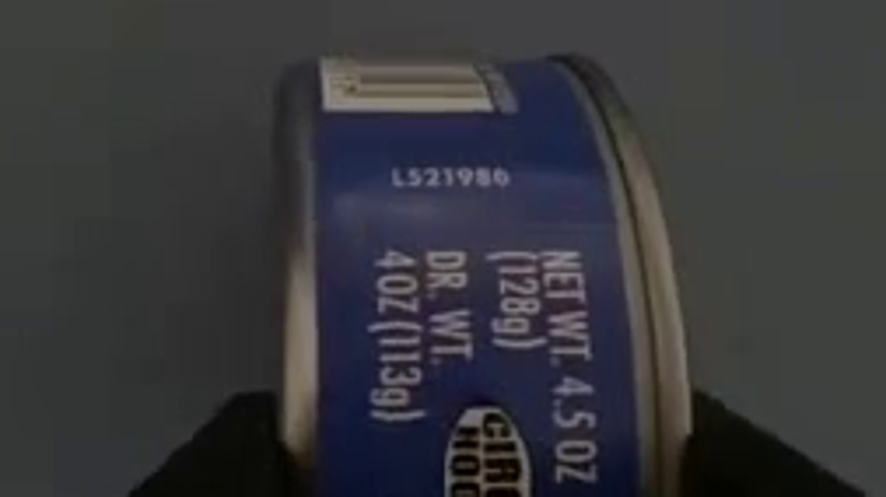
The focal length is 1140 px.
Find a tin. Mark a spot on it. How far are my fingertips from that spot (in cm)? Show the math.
Where the fingertips would meet: pixel (455, 434), depth ≈ 10.9 cm
Tin: pixel (485, 404), depth ≈ 9.3 cm
Ahead = object depth - fingertip depth = 9.3 - 10.9 = -1.6 cm
Right of the fingertips ≈ 0.1 cm
Down from the fingertips ≈ -0.5 cm
Straight-line distance = sqrt(ahead^2 + right^2 + down^2) = sqrt((-1.6)^2 + 0.1^2 + (-0.5)^2) = 1.7 cm
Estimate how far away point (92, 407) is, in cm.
17.2
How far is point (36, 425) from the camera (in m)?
0.17
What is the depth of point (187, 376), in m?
0.17
